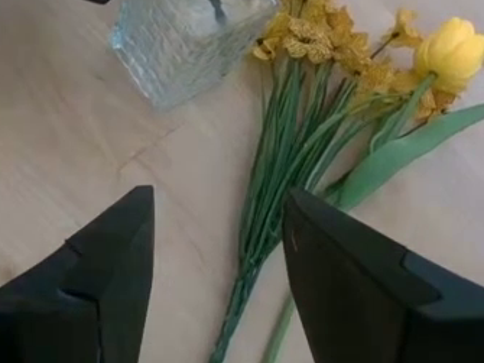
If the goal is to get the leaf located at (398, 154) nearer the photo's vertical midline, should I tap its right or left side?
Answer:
right
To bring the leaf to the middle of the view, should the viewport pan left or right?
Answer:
right
